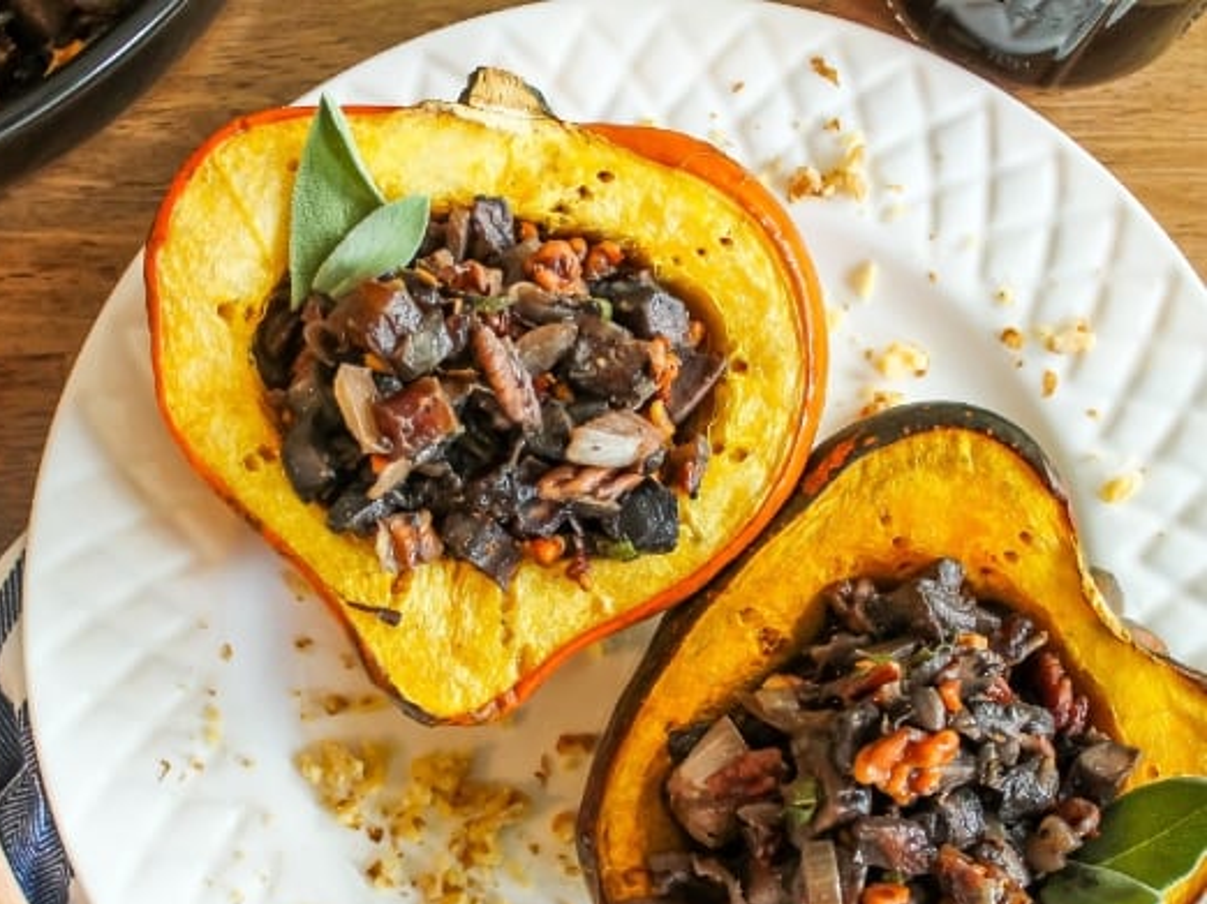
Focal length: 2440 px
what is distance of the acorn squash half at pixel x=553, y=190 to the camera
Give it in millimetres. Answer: 483 mm
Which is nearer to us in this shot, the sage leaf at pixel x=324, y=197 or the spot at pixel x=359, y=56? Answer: the sage leaf at pixel x=324, y=197
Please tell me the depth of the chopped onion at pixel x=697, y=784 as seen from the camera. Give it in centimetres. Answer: 47.2 cm
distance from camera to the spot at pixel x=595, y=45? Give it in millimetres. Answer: 544 mm
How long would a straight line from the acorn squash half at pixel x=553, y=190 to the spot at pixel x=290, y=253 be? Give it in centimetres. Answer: 5.4 cm
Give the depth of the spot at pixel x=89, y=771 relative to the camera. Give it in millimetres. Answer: 532 mm
